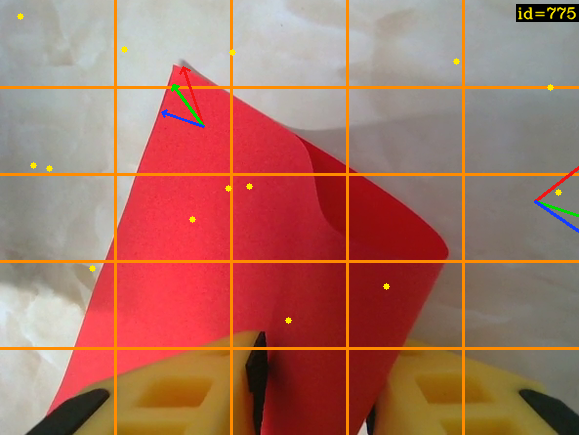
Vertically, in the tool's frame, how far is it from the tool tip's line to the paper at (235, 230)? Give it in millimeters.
up: 22 mm
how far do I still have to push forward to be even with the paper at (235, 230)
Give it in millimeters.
about 20 mm
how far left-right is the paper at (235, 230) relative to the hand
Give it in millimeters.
left: 21 mm
